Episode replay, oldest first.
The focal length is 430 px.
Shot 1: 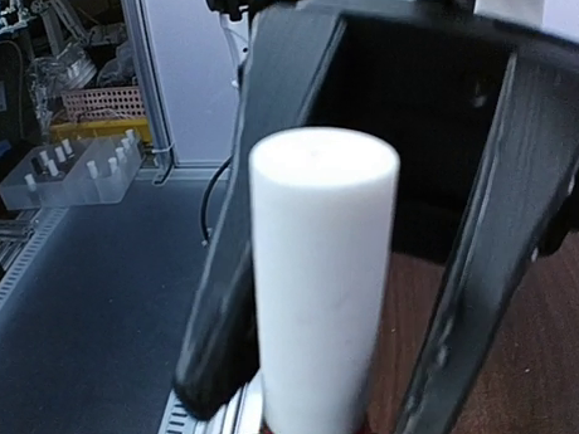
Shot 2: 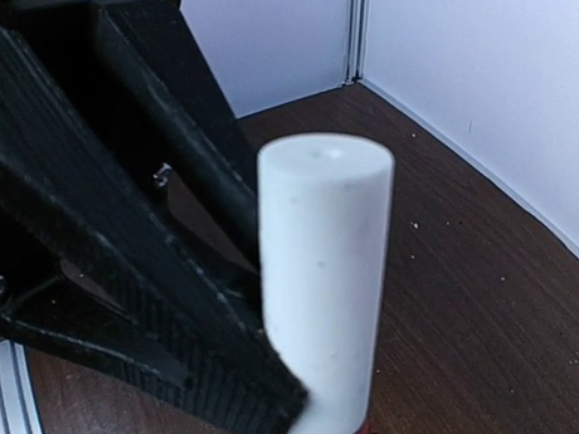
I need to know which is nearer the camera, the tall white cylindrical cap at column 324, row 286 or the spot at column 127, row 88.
The tall white cylindrical cap at column 324, row 286
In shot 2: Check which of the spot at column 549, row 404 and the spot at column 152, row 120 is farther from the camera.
The spot at column 549, row 404
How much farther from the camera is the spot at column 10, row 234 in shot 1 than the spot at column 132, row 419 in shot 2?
29.9 centimetres
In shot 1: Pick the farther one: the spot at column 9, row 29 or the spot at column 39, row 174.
The spot at column 9, row 29
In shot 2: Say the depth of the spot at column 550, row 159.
Around 54.1 centimetres
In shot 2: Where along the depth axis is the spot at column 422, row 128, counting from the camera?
Around 72.2 centimetres
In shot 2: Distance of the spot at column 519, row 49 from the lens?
Around 51.9 centimetres
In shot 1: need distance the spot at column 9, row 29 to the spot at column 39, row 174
Around 322.5 centimetres
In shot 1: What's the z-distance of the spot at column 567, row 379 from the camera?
Around 41.2 centimetres
